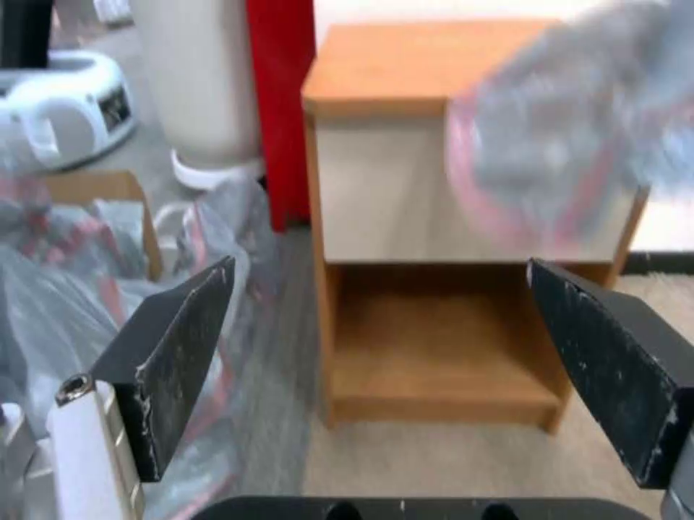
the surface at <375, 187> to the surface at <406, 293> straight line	353 millimetres
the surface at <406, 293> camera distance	724 millimetres
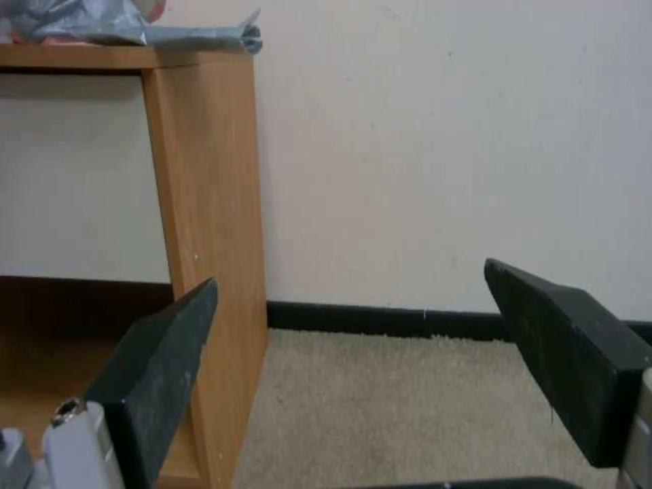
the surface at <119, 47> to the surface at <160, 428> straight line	264 millimetres
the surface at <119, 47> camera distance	262 millimetres
